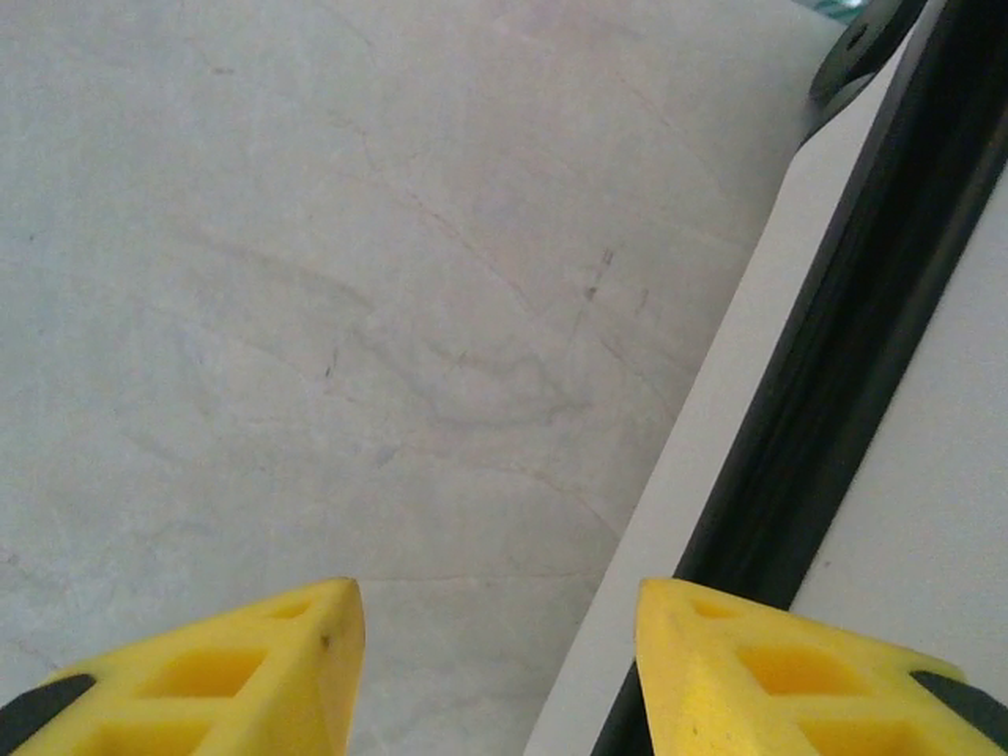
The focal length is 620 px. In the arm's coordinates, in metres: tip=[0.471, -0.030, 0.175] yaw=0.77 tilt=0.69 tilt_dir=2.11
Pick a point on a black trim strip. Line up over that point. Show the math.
Black trim strip: pixel (930, 166)
Spot straight below the gripper: (424, 555)
Error right in the picture ≈ 0.124 m
Error up in the picture ≈ 0.104 m
Picture right, in the arm's axes = (cos(yaw), sin(yaw)) = (cos(0.77), sin(0.77)) = (0.718, 0.696)
Picture up, in the arm's axes = (-sin(yaw), cos(yaw)) = (-0.696, 0.718)
Move = error right × picture right + error up × picture up = 0.124 × (0.718, 0.696) + 0.104 × (-0.696, 0.718) = (0.017, 0.161) m
Goal = tip + move = (0.471, -0.030) + (0.017, 0.161) = (0.488, 0.131) m
Length of the move = √(0.017² + 0.161²) = 0.162 m
Lined up before the move (within 0.02 m)? 0.162 ≥ 0.02, so no
